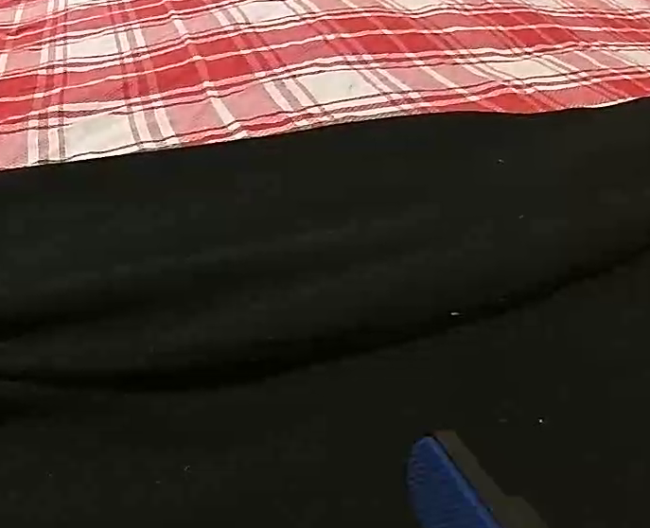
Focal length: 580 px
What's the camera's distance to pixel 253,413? 8.5 inches.
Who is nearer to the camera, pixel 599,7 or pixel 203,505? Pixel 203,505.
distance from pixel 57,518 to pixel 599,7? 30.1 inches.
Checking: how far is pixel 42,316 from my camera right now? 9.1 inches.
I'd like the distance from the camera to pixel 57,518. 6.8 inches.
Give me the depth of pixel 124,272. 9.9 inches.
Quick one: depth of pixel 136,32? 19.6 inches.
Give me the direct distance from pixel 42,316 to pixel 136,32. 14.4 inches.
